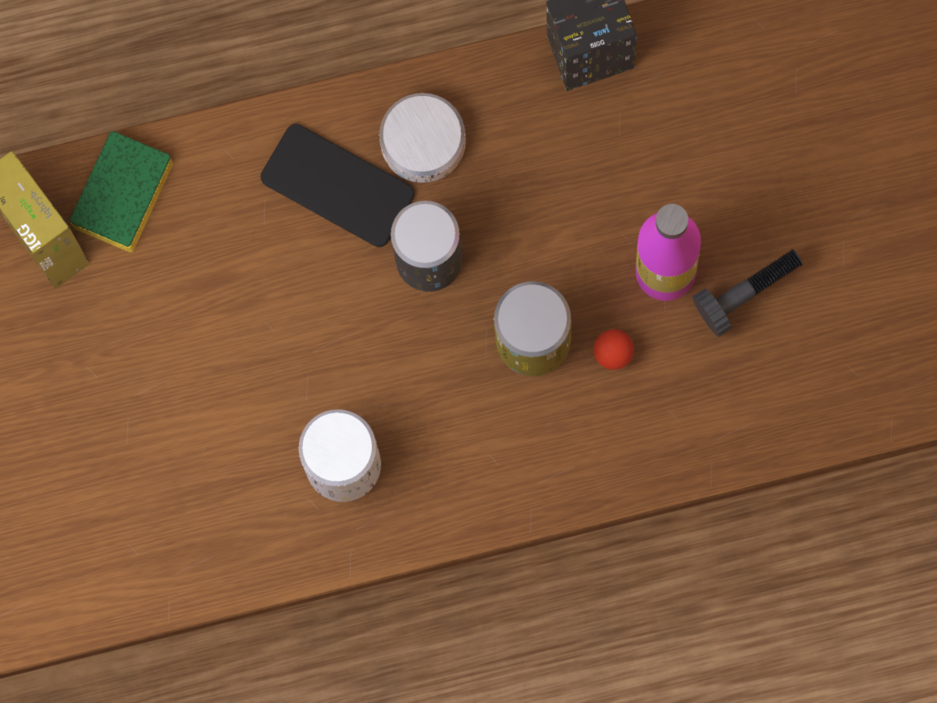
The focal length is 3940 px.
**Question:** Length of the sponge located at (121, 191) (longest side)? Answer in metres. Number only.
**Answer:** 0.10

**Question:** Let's figure out how wide the sponge located at (121, 191) is. Answer in metres. Number only.
**Answer:** 0.07

**Question:** Quick check: width of the can located at (422, 137)? Answer in metres. Number only.
**Answer:** 0.08

**Question:** What is the depth value of the sponge located at (121, 191)? Answer in metres. Number only.
**Answer:** 3.89

